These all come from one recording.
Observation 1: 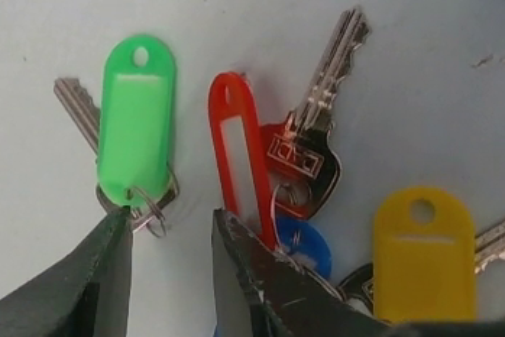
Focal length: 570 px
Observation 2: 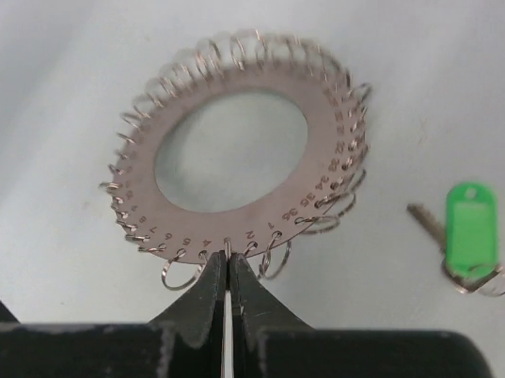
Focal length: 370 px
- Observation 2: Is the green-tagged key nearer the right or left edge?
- right
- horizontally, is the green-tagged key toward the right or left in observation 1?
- left
